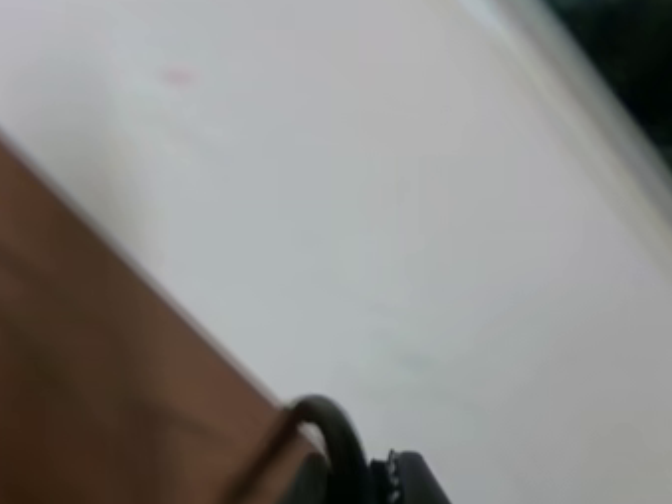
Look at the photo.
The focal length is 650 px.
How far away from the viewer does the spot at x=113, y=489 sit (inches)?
18.0
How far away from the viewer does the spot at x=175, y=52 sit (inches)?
17.8
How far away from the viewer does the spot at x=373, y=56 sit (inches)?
16.1
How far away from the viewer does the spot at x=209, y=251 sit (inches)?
20.9
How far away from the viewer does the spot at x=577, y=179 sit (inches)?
16.1
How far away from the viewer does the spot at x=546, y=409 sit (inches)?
19.9
